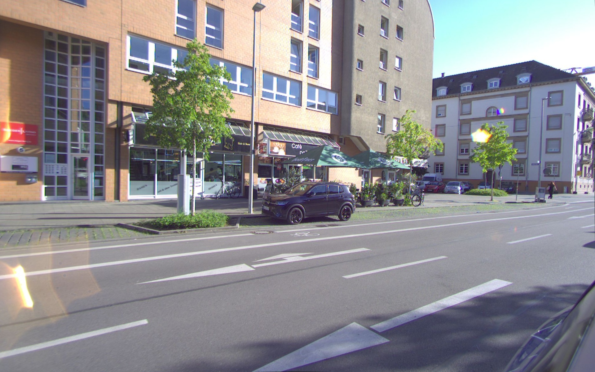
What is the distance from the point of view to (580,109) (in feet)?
137

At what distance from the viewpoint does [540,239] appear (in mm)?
8644

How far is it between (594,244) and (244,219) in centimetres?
1044

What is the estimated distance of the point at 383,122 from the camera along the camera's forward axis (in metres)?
27.3

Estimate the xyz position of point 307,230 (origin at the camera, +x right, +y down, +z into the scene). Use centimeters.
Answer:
(45, 152, 1007)

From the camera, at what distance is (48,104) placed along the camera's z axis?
15462 millimetres

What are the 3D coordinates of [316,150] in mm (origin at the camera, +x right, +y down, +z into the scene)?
(1319, -1765, 17577)

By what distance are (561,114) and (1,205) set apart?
5791 centimetres

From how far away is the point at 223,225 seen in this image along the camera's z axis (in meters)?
10.2

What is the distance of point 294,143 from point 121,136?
10.2 meters

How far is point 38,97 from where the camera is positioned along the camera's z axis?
13735 millimetres

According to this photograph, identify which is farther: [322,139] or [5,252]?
[322,139]

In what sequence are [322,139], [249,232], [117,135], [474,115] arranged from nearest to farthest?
[249,232]
[117,135]
[322,139]
[474,115]

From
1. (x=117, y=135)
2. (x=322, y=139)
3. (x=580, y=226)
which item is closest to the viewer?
(x=580, y=226)

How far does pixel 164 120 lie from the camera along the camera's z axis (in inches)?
421

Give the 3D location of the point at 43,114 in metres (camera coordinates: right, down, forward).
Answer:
(-11.38, -2.96, 14.02)

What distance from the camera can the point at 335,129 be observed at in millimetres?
24029

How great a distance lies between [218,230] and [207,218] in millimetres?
657

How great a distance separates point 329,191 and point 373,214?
2721 millimetres

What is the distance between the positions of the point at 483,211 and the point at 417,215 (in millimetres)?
5242

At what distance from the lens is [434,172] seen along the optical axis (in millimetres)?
47667

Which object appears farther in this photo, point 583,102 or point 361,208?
point 583,102

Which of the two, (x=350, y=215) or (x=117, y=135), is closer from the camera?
(x=350, y=215)
